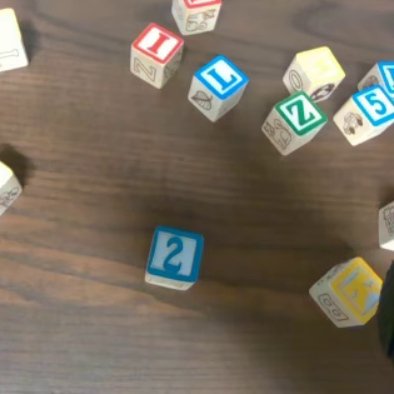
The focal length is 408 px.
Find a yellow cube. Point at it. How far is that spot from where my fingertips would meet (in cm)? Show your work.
Where the fingertips would meet: at (166, 333), depth: about 9.5 cm
Yellow cube: at (347, 289), depth: about 24.3 cm
Forward = object depth - fingertip depth = 24.3 - 9.5 = 14.8 cm
Right of the fingertips: about 10.8 cm
Down from the fingertips: about 2.8 cm
Distance = sqrt(forward^2 + right^2 + down^2) = sqrt(14.8^2 + 10.8^2 + 2.8^2) = 18.5 cm
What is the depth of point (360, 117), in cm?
30.0
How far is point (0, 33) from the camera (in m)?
0.29
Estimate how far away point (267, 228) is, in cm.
28.6
